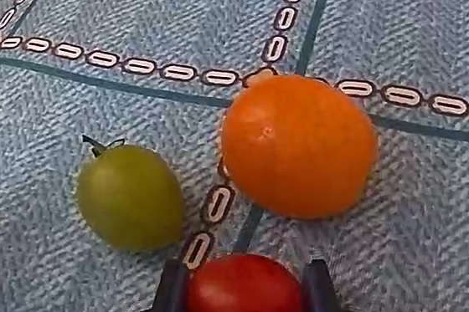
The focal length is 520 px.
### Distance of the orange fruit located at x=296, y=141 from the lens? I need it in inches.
Roughly 4.9 in.

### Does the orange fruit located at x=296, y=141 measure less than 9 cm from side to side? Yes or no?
Yes.

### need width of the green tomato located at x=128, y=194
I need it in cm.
2.9 cm wide.

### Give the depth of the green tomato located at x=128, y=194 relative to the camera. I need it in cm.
It's 13.0 cm away.

